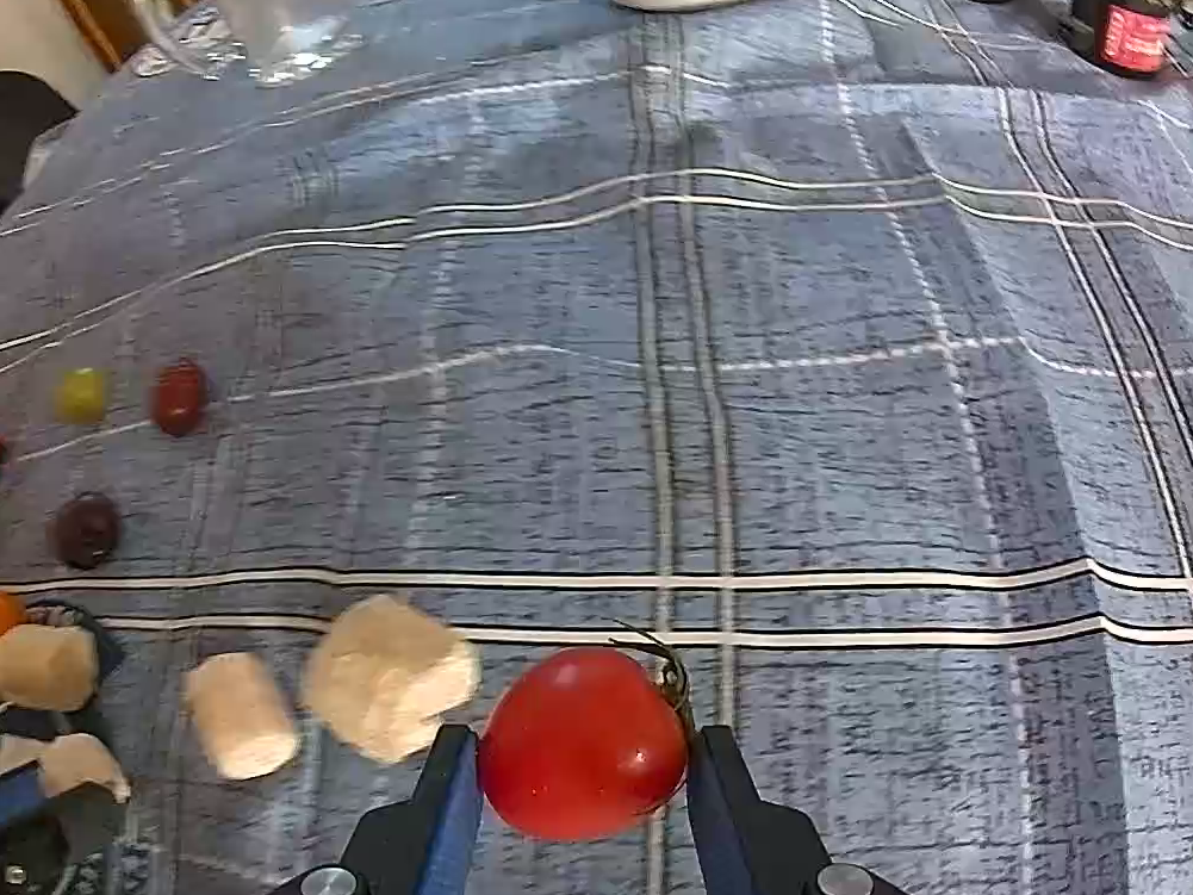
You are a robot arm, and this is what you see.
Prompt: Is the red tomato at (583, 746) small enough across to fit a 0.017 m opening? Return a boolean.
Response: False

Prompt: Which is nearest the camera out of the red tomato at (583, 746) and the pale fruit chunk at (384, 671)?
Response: red tomato

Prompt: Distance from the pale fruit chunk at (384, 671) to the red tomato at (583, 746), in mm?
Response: 66

